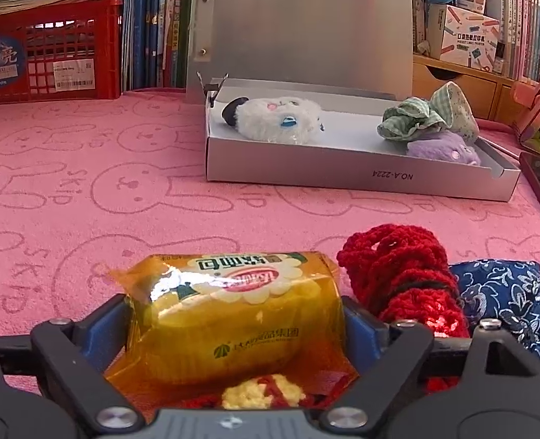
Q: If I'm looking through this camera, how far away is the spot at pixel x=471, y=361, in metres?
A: 0.080 metres
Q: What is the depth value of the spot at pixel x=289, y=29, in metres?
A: 0.491 metres
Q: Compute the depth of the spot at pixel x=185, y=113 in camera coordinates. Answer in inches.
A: 17.4 inches
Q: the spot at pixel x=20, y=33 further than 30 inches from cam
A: no
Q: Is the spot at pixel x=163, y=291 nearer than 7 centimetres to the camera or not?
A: no
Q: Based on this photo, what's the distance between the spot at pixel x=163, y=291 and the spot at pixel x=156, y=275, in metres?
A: 0.007 metres
